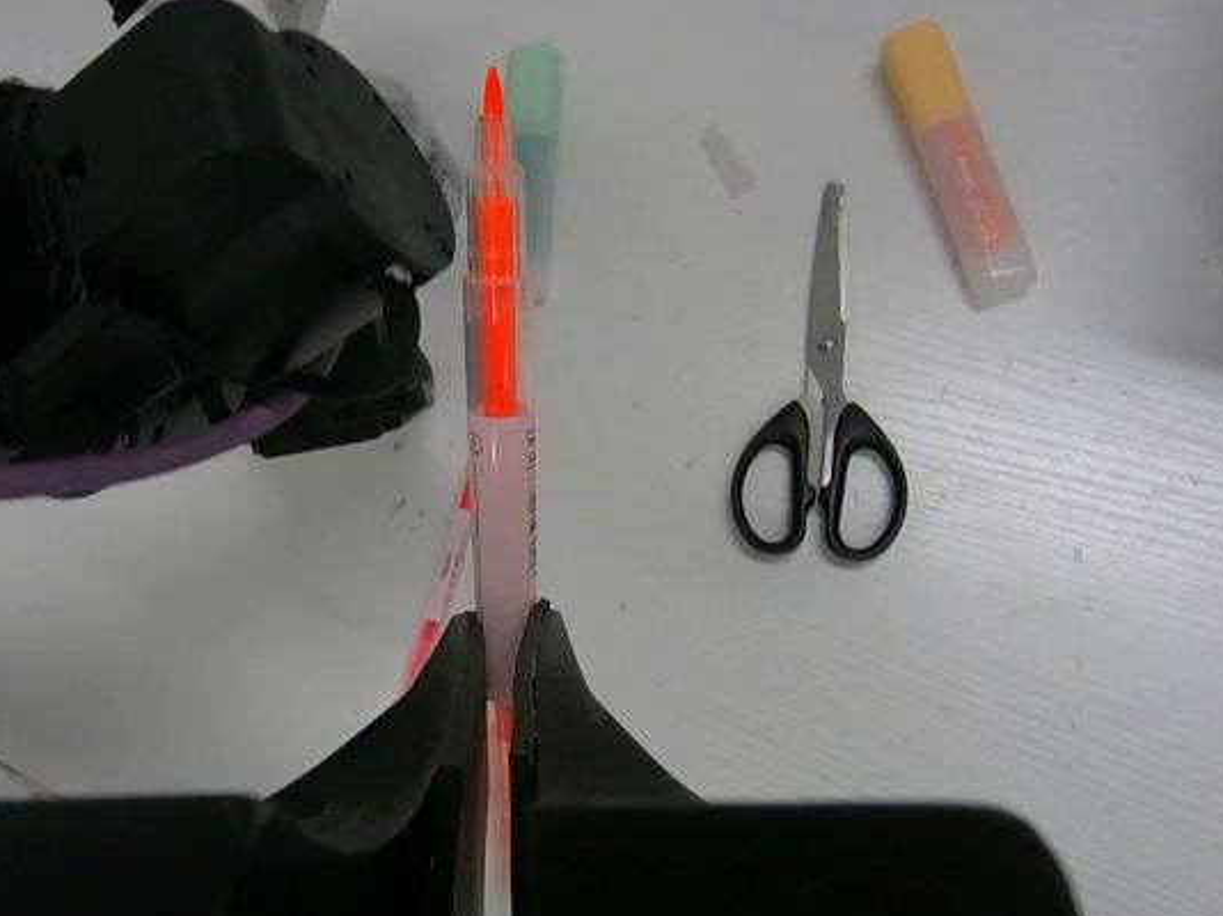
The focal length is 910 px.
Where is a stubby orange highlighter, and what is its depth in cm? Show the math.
Pixel: (981, 220)
Edge pixels: (905, 28), (1010, 297)
Size in pixels = √((1010 − 905)² + (297 − 28)²) = 289 px
Physical size ≈ 11.8 cm
Depth = focal length × physical size / size in pixels = 910 × 11.8 / 289 = 37.2 cm
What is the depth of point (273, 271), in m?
0.18
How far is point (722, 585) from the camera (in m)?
0.36
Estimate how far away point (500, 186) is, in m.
0.12
